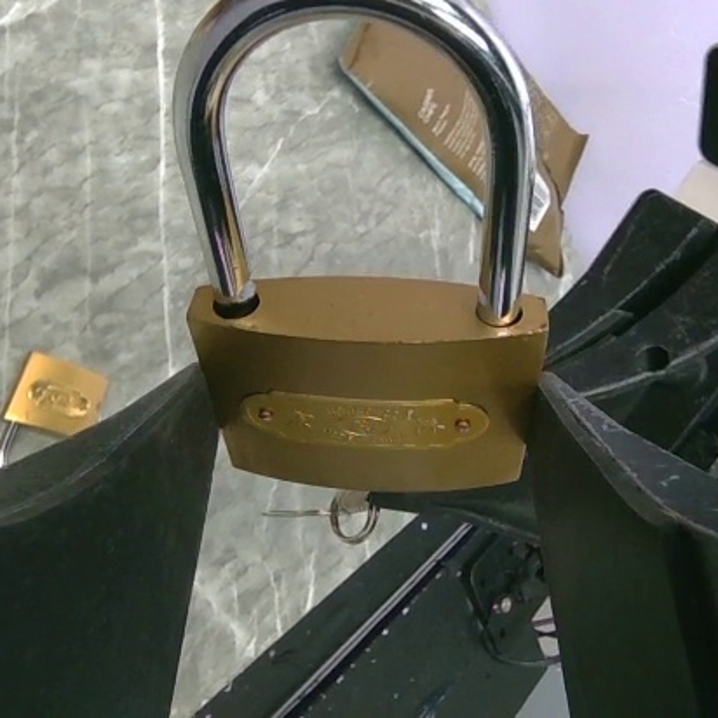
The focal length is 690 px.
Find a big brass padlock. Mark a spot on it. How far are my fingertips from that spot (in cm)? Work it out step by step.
Where the fingertips would meet: at (378, 385), depth: about 14.9 cm
Big brass padlock: at (351, 382), depth: about 12.8 cm
Ahead = object depth - fingertip depth = 12.8 - 14.9 = -2.1 cm
Right of the fingertips: about -0.4 cm
Down from the fingertips: about -0.3 cm
Total distance = sqrt(ahead^2 + right^2 + down^2) = sqrt((-2.1)^2 + (-0.4)^2 + (-0.3)^2) = 2.2 cm
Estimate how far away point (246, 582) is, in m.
0.356
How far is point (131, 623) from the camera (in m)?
0.097
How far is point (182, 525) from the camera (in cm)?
11.8
